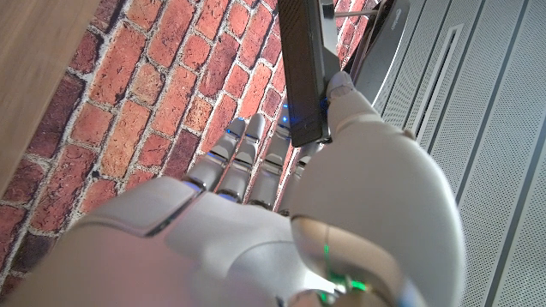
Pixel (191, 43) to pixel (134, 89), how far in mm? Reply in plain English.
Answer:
The Euclidean distance from pixel (191, 43) to pixel (134, 89) measures 192 millimeters.
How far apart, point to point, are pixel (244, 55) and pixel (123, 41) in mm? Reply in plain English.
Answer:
The real-world distance between pixel (244, 55) and pixel (123, 41) is approximately 312 millimeters.
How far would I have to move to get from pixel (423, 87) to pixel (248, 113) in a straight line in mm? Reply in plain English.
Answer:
Taking depth into account, pixel (423, 87) and pixel (248, 113) are 1337 millimeters apart.
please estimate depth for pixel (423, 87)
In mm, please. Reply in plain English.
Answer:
From the look of it, pixel (423, 87) is 1313 millimeters from the camera.
